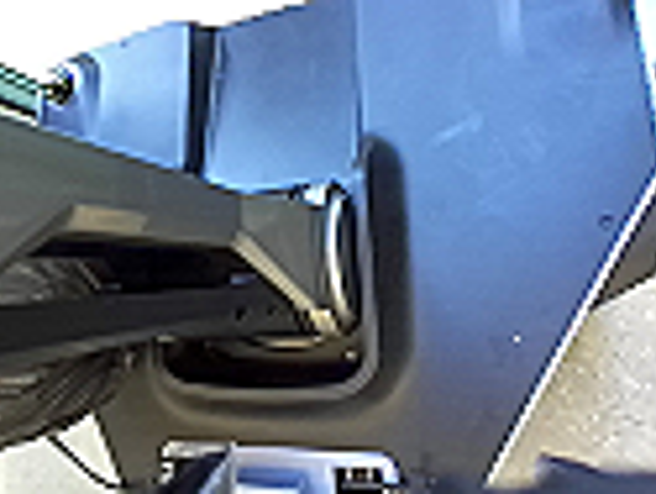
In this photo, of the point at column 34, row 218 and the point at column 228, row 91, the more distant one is the point at column 228, row 91.
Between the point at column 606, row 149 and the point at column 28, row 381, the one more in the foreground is the point at column 28, row 381.
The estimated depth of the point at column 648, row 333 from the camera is 0.588 metres.
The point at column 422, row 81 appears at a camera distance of 0.414 metres.
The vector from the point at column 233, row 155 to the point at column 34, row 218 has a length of 0.383 metres.
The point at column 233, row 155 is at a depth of 0.509 metres.
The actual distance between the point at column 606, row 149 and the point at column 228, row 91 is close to 0.380 metres.
